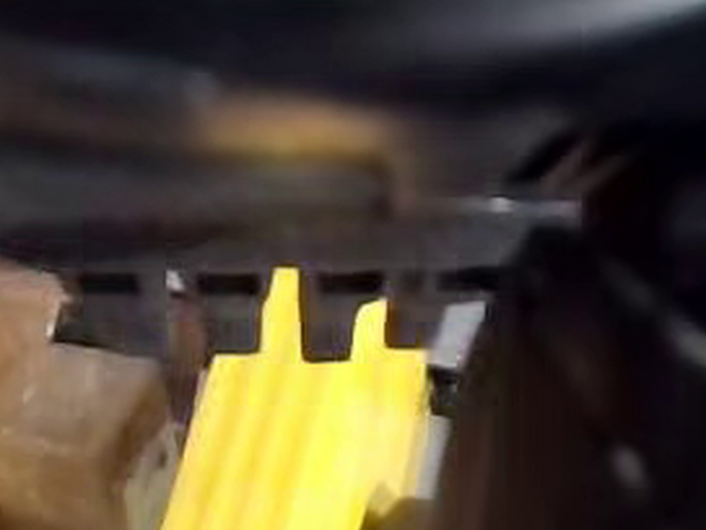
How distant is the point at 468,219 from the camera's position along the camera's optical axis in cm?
6.4

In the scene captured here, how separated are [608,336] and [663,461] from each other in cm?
1.0

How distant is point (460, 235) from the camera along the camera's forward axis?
6.7 centimetres

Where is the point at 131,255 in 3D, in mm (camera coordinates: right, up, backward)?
(-21, 1, -72)

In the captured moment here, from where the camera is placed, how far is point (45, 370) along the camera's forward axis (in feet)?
1.458

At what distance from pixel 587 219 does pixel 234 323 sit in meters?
0.065

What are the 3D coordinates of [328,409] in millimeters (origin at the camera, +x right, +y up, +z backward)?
(-8, -48, -250)

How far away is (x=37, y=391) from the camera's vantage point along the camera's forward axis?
0.432 m

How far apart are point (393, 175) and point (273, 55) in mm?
12

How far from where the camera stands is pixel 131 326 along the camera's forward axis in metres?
0.108

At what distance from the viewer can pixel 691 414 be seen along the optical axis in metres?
0.056

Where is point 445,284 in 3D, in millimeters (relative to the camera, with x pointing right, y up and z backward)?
(12, -3, -102)

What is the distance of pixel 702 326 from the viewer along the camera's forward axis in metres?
0.058

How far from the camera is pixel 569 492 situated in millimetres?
64

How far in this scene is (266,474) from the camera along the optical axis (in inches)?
9.32

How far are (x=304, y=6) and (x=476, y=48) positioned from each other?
0.033 feet

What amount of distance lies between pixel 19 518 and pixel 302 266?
434mm
